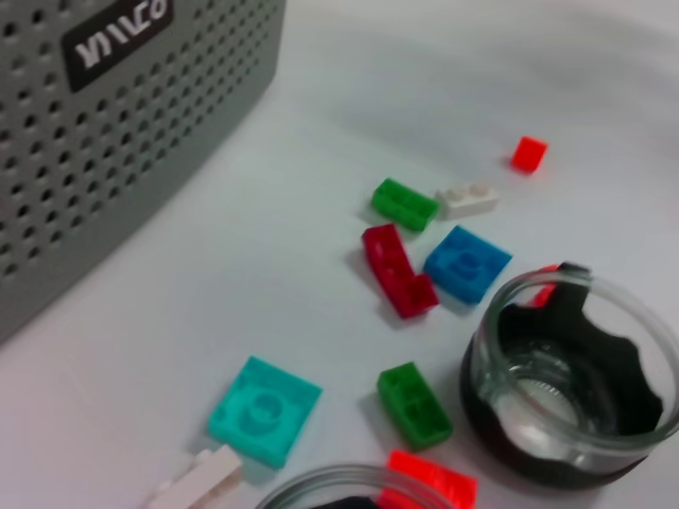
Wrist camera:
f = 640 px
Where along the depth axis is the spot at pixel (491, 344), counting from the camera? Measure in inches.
Roughly 9.0 inches.

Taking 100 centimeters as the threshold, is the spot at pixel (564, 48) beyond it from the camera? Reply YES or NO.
NO

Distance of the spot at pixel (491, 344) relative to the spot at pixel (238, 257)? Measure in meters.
They're about 0.130 meters apart.

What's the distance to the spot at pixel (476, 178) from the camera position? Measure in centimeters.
That's 37.7 centimeters.

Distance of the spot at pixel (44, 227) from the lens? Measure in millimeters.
234 millimeters, roughly.

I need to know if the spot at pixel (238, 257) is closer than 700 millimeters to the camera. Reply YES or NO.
YES

